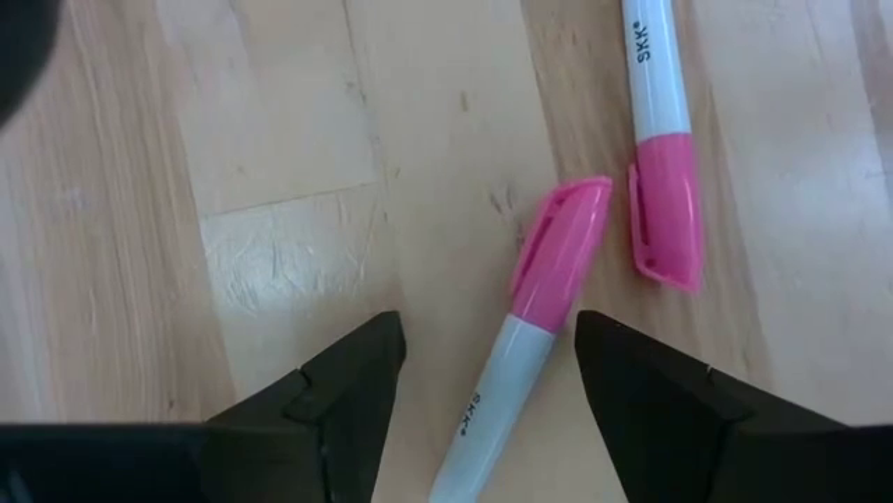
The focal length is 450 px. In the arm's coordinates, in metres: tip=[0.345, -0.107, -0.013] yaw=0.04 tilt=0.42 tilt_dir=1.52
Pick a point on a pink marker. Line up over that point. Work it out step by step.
Pink marker: pixel (563, 242)
Going straight down, the gripper lands at: (491, 334)
Gap right in the picture ≈ 0.015 m
Gap up in the picture ≈ 0.020 m
Picture right, in the arm's axes = (cos(yaw), sin(yaw)) = (cos(0.04), sin(0.04)) = (0.999, 0.040)
Picture up, in the arm's axes = (-sin(yaw), cos(yaw)) = (-0.040, 0.999)
Move = gap right · picture right + gap up · picture up = 0.015 · (0.999, 0.040) + 0.020 · (-0.040, 0.999) = (0.014, 0.021) m
New position = tip + move = (0.345, -0.107) + (0.014, 0.021) = (0.359, -0.086) m
Distance to move = √(0.014² + 0.021²) = 0.025 m
Already lined up (within 0.02 m)? 0.025 ≥ 0.02, so no
